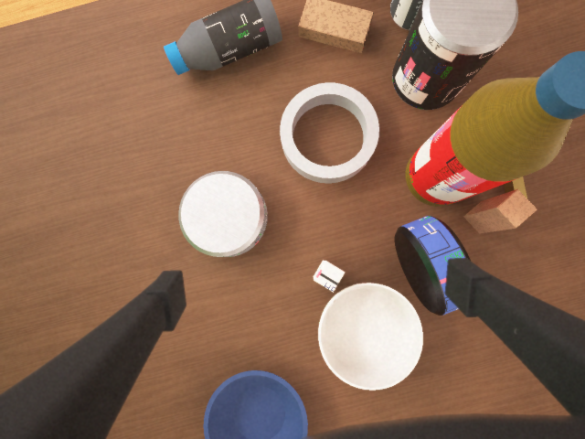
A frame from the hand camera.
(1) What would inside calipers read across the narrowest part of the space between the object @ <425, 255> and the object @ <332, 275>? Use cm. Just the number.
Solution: 6.0
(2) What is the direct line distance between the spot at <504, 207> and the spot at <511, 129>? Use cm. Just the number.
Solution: 11.3
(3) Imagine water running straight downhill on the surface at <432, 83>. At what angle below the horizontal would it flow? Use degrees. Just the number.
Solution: 90
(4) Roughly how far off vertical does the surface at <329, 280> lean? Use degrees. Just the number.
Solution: 90
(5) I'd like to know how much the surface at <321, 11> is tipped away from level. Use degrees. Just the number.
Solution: 0
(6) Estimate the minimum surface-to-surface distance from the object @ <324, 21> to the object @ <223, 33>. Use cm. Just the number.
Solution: 2.1
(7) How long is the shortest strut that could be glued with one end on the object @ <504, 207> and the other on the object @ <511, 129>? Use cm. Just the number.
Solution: 1.6
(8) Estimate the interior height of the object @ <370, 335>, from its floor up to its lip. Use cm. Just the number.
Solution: 3.4
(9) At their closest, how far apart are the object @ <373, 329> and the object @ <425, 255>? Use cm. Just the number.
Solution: 1.1
